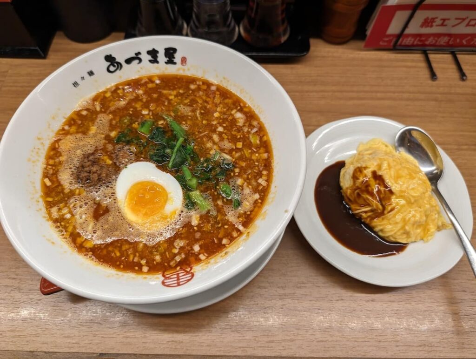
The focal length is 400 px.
how big is the scrambled egg omelet lengthwise
In inches, please. No need to be exact.
=> roughly 4 inches
Before I do anything, I need to know how wide the ramen soup is. In inches, please. No need to be exact.
=> roughly 6 inches
Before I do anything, I need to know how wide the white plate at pixel column 417, row 252 is. In inches, please. No need to be exact.
=> roughly 7 inches
How much jaw opening does the soft-boiled egg half require? In inches, please. No need to be exact.
=> roughly 2 inches
distance from camera to the ramen soup? In inches, please. No need to be exact.
=> roughly 13 inches
